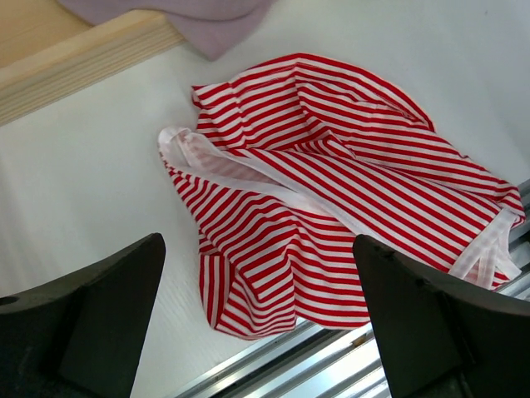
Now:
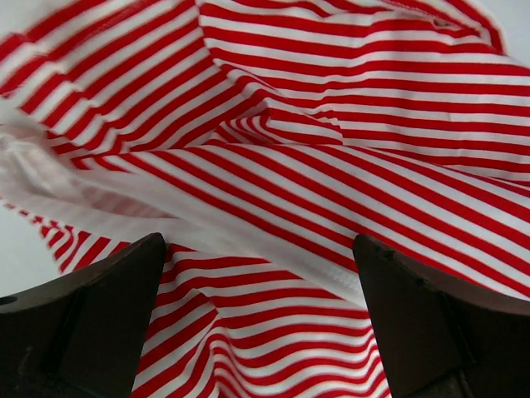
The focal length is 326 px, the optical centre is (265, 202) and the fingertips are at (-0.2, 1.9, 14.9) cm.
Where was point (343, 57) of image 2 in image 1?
[361, 121]
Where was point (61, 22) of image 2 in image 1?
[243, 81]
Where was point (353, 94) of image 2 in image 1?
[364, 139]
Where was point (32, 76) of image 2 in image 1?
[224, 101]
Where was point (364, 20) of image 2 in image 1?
[373, 106]
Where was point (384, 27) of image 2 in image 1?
[381, 111]
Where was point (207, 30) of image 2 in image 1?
[301, 97]
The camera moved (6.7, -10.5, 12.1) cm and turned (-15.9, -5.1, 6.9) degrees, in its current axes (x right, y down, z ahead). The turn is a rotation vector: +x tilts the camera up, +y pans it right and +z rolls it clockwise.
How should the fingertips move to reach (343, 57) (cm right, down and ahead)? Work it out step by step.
In image 1: (361, 121)
Lens distortion: small
With the camera's turn undone = (361, 121) rotated by (15.9, 5.1, -6.9) degrees = (390, -5)
Disparity in y = -5 - 57 = -62 px
Pixels from centre = -5 - 202 = -207 px
Depth = (focal length * move down - pixels from centre * move ahead) / disparity = (326 * (-10.5) - (-207) * 12.1) / (-62) = (-3423 - (-2504.7)) / (-62) = -918.3 / (-62) = 14.8 cm
Right of the camera = (x - centre x) * depth / focal length = (343 - 265) * 14.8 / 326 = 3.5 cm
Down from the camera = (y - centre y) * depth / focal length = (57 - 202) * 14.8 / 326 = -6.6 cm
From the fingertips = (right, down, depth) - fingertips = (3.5, -6.6, 14.8) - (-0.2, 1.9, 14.9) = (3.7, -8.5, -0.1) cm
Is that point where the fingertips would close? no
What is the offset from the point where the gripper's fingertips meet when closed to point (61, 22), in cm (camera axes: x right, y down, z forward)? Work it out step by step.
In image 1: (243, 81)
Lens distortion: small
With the camera's turn undone = (243, 81) rotated by (15.9, 5.1, -6.9) degrees = (248, -34)
Disparity in x = 248 - 61 = 187 px
Pixels from centre = 248 - 265 = -17 px
Depth = (focal length * move right - pixels from centre * move ahead) / disparity = (326 * 6.7 - (-17) * 12.1) / 187 = (2184.2 - (-205.7)) / 187 = 2389.9 / 187 = 12.8 cm
Right of the camera ~ -8.1 cm
Down from the camera ~ -7.2 cm
From the fingertips = (right, down, depth) - fingertips = (-8.1, -7.2, 12.8) - (-0.2, 1.9, 14.9) = (-7.9, -9.1, -2.1) cm
Is that point where the fingertips would close? no
